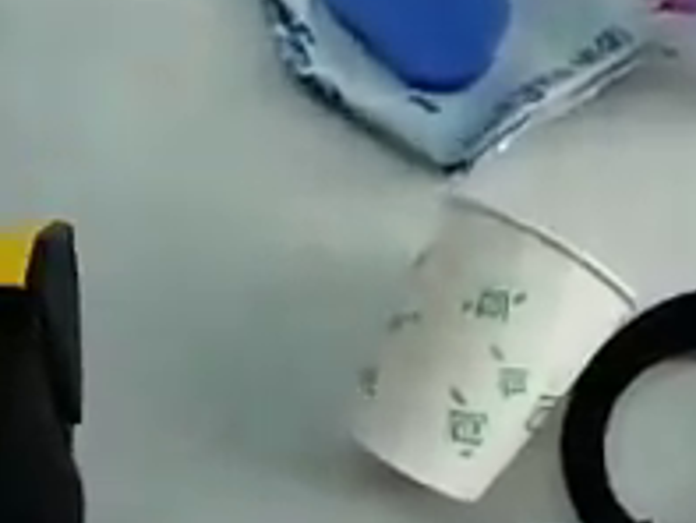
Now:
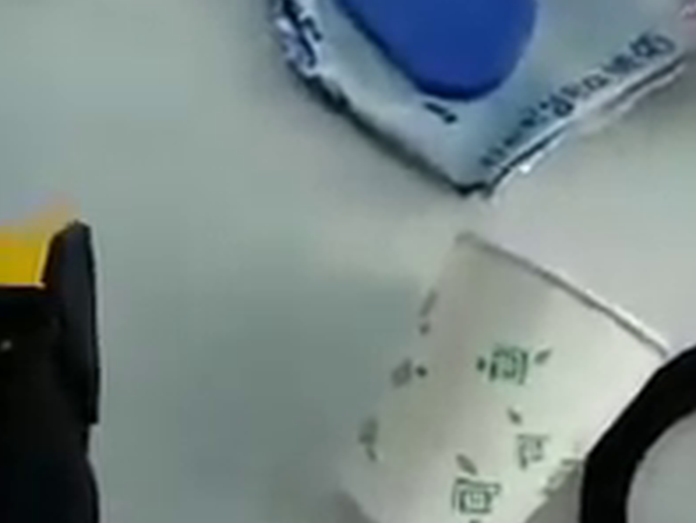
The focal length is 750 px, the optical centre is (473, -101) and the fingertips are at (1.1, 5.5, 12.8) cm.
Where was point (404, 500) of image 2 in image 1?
[402, 432]
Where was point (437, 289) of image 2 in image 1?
[427, 249]
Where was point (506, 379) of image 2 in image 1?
[491, 318]
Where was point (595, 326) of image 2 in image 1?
[570, 275]
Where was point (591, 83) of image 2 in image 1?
[560, 73]
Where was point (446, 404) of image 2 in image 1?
[438, 343]
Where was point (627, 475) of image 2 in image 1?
[602, 419]
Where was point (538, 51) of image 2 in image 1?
[513, 47]
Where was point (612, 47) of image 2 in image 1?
[579, 42]
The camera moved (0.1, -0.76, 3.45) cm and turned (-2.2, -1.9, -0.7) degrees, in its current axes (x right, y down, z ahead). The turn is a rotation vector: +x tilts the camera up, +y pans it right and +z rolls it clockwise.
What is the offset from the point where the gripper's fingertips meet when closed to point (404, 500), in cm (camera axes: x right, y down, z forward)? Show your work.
In image 1: (402, 432)
Lens distortion: too large to triangulate
Estimated depth: about 14.0 cm
Right of the camera: about -1.7 cm
Down from the camera: about 14.8 cm
Offset = (right, down, depth) - fingertips = (-1.7, 14.8, 14.0) - (1.1, 5.5, 12.8) = (-2.8, 9.3, 1.2) cm
Between the fingers? no
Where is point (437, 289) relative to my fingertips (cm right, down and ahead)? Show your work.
In image 1: (427, 249)
Lens distortion: too large to triangulate
Estimated depth: about 18.4 cm
Right of the camera: about -1.0 cm
Down from the camera: about 10.6 cm
Offset = (right, down, depth) - fingertips = (-1.0, 10.6, 18.4) - (1.1, 5.5, 12.8) = (-2.1, 5.1, 5.6) cm
Between the fingers? no
